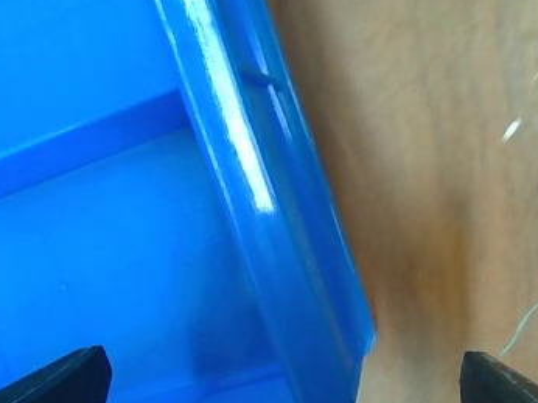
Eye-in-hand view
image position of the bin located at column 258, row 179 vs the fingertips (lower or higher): Higher.
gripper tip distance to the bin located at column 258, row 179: 5.5 cm.
